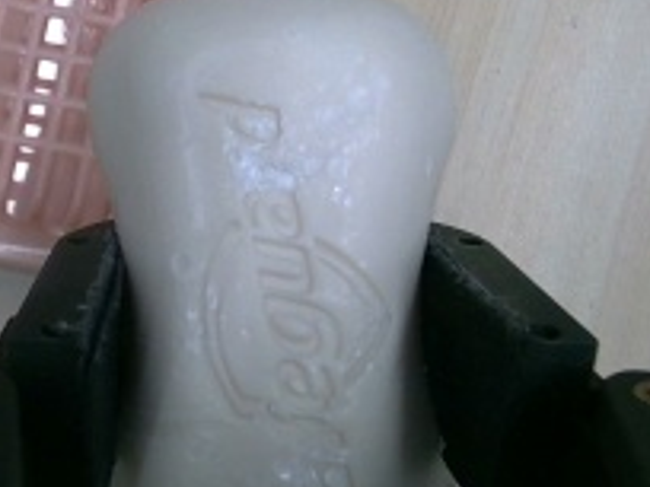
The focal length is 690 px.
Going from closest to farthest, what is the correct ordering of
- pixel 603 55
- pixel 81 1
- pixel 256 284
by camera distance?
pixel 256 284, pixel 81 1, pixel 603 55

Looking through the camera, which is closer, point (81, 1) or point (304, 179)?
point (304, 179)

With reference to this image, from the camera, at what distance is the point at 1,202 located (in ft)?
0.46

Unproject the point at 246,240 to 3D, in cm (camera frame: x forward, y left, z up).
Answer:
(7.2, 0.8, 0.0)

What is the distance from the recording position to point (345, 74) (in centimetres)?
7.7

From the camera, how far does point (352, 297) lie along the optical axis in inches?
2.93

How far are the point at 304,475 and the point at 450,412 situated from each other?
2.0cm

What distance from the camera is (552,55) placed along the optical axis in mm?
173

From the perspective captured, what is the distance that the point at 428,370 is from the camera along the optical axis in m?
0.09

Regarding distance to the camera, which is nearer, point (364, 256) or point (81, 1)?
point (364, 256)

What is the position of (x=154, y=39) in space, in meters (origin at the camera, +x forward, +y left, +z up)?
(0.076, 0.019, 0.023)

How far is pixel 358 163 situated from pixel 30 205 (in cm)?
9.3

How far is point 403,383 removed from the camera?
0.08 meters

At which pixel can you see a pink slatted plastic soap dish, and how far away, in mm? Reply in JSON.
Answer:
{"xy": [7, 27], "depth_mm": 143}

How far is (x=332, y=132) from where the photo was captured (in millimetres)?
76

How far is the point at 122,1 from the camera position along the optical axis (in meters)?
0.15

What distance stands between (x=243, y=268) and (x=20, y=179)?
0.301ft

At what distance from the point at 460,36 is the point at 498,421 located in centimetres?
12.0
